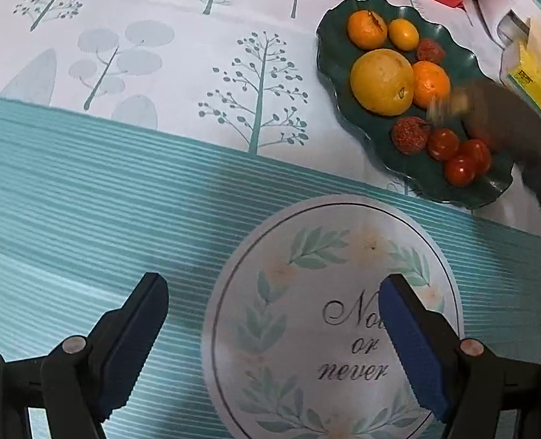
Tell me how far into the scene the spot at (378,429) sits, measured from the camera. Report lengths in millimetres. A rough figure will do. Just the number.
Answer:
194
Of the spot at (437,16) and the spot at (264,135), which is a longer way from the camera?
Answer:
spot at (437,16)
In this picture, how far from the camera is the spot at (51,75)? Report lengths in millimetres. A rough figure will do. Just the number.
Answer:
202
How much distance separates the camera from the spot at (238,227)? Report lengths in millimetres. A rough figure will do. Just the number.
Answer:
211
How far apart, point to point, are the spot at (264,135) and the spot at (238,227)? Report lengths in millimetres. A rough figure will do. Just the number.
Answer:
71
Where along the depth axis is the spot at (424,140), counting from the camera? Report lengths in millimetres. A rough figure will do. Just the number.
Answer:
238
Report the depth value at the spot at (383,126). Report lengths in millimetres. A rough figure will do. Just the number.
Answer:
260
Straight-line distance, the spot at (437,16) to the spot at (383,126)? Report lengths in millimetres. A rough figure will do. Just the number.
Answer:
274
